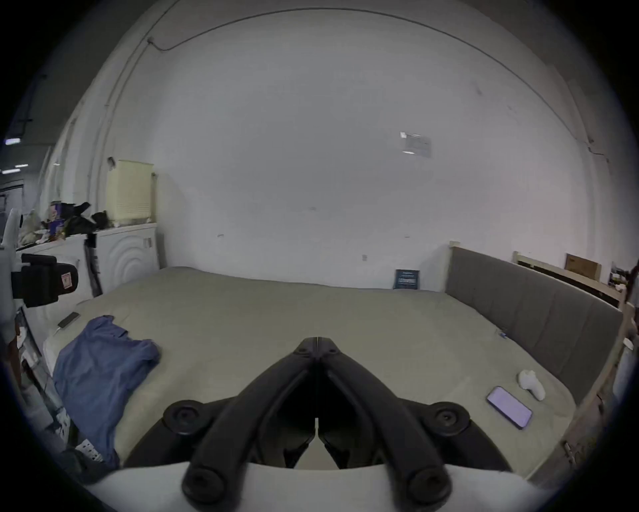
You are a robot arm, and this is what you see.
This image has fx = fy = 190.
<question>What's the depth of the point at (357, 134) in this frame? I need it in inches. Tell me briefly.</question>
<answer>The point at (357, 134) has a depth from the camera of 40.6 inches.</answer>
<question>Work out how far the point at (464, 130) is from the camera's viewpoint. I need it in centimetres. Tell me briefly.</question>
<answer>Relative to the camera, the point at (464, 130) sits at a depth of 93.1 centimetres.</answer>
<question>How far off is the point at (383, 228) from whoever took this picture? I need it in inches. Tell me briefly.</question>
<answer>The point at (383, 228) appears at a camera distance of 44.6 inches.</answer>
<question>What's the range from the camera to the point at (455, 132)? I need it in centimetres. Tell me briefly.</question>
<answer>From the viewpoint of this photo, the point at (455, 132) is 94.8 centimetres away.</answer>
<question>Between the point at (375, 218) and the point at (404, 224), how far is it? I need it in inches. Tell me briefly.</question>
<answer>distance from the point at (404, 224) to the point at (375, 218) is roughly 7.7 inches</answer>
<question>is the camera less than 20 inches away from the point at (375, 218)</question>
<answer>Nope</answer>
